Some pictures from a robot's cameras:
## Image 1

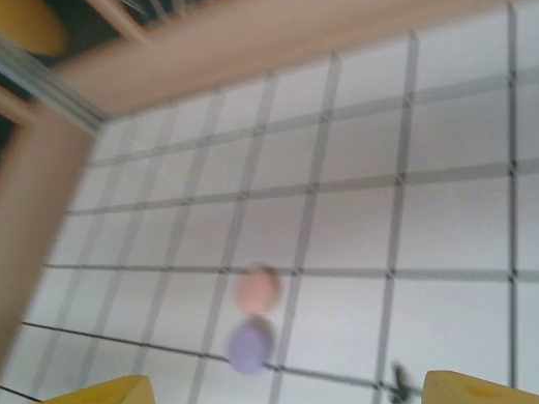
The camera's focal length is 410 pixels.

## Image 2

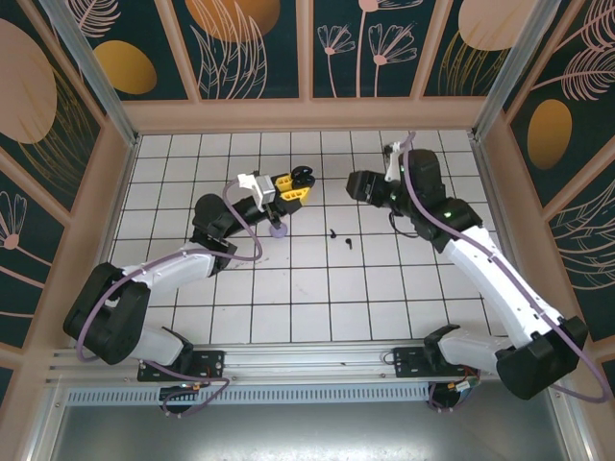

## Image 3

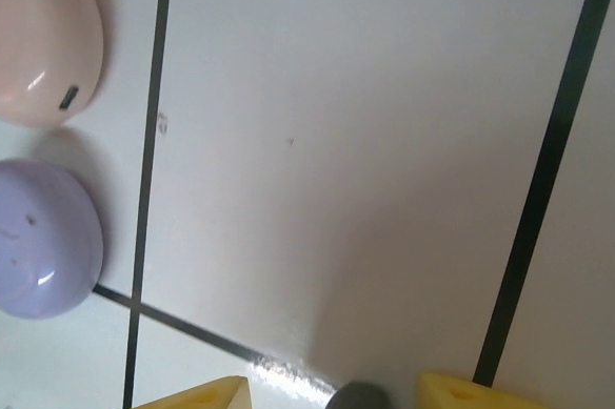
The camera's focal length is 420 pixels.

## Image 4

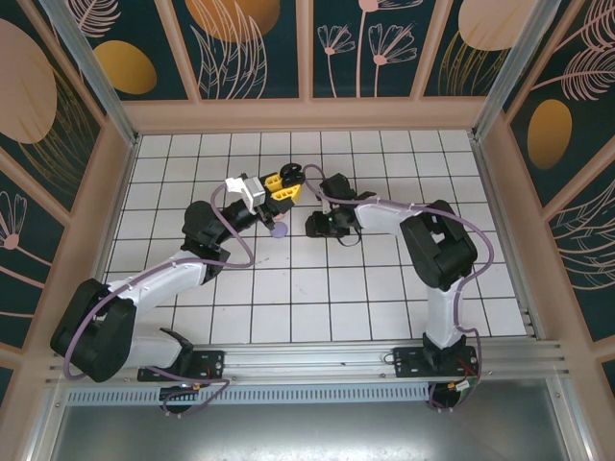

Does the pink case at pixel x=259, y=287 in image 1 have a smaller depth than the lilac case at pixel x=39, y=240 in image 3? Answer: no
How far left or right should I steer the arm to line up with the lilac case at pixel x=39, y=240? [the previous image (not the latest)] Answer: left by 8.1 cm
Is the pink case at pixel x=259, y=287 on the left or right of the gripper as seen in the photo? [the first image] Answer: left
